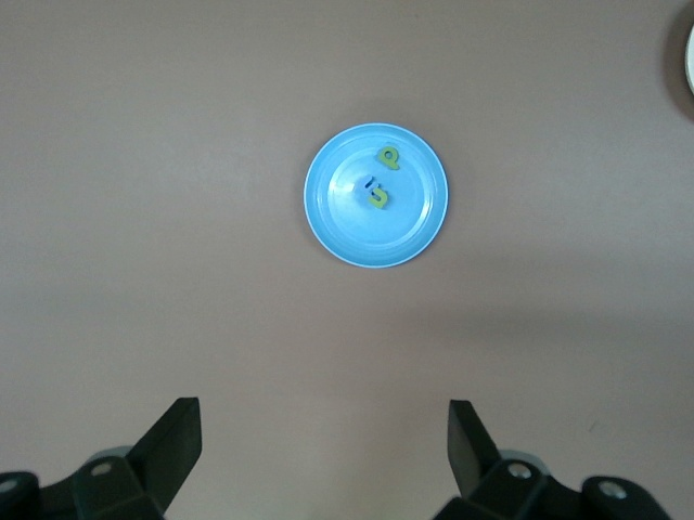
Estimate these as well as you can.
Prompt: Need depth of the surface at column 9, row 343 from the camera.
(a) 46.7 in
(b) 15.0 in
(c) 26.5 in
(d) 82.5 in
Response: c

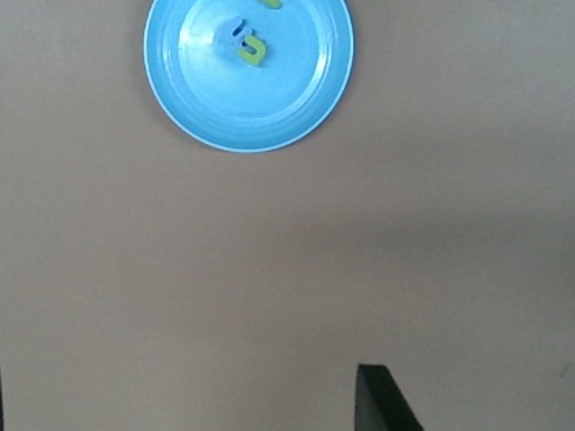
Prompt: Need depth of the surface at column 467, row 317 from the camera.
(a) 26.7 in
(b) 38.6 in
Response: a

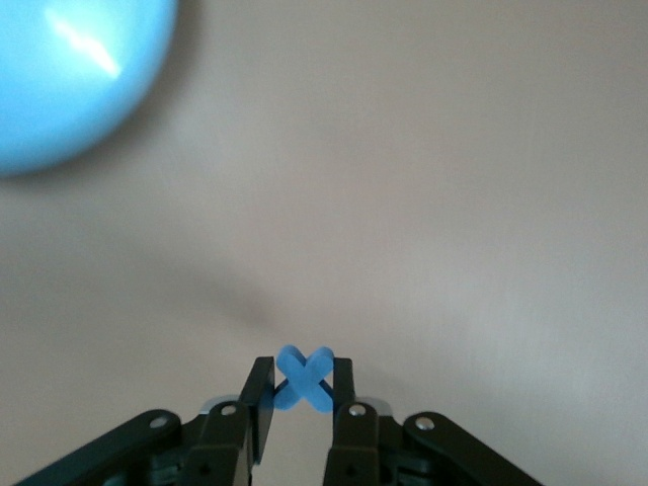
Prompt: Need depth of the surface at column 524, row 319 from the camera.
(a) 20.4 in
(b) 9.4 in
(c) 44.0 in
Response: b

